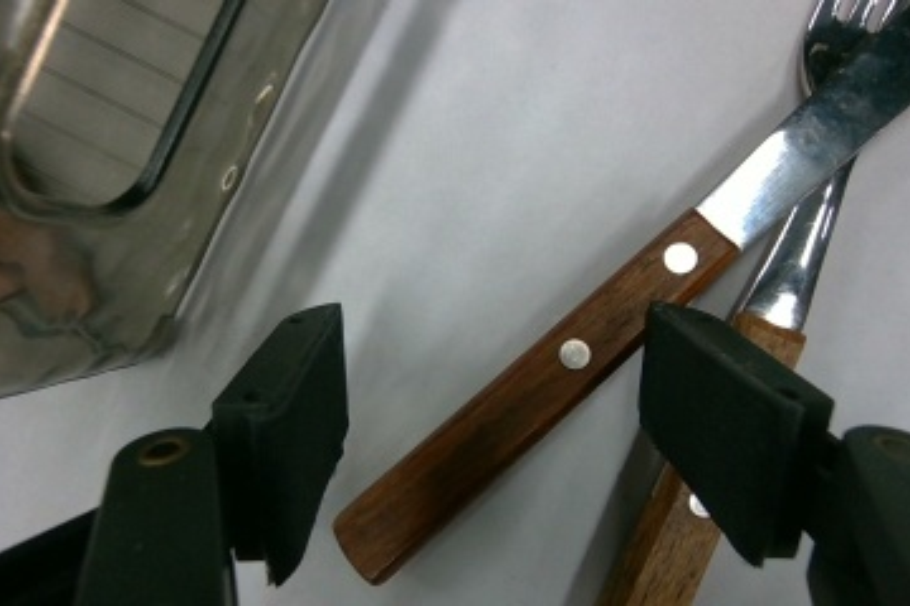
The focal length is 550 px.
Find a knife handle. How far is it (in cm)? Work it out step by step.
Position in the image: (418, 498)
Edges: (350, 557), (713, 229)
Size in the image = √((713 - 350)² + (557 - 229)²) = 489 px
Physical size ≈ 9.9 cm
Depth = focal length × physical size / size in the image = 550 × 9.9 / 489 = 11.1 cm
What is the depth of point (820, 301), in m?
0.116
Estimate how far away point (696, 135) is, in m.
0.116
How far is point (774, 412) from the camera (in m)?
0.065
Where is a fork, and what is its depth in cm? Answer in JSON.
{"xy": [663, 561], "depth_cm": 10.8}
